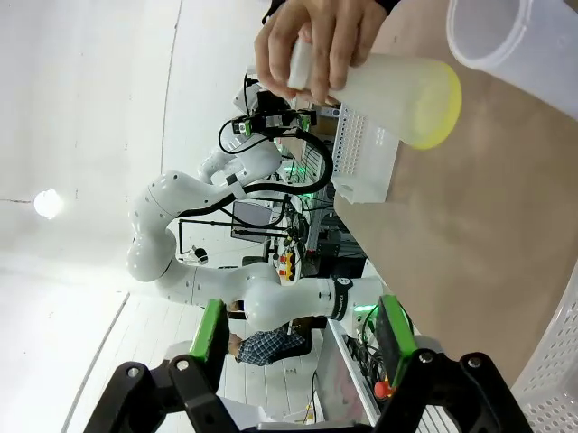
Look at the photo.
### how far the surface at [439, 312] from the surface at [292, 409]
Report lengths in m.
~2.22 m

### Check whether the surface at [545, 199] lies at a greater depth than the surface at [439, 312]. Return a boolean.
false

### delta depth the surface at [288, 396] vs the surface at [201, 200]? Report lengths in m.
~1.55 m

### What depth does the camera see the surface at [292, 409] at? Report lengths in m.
~2.21 m

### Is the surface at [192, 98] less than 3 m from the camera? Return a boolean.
false

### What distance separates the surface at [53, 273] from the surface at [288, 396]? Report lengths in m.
~3.27 m

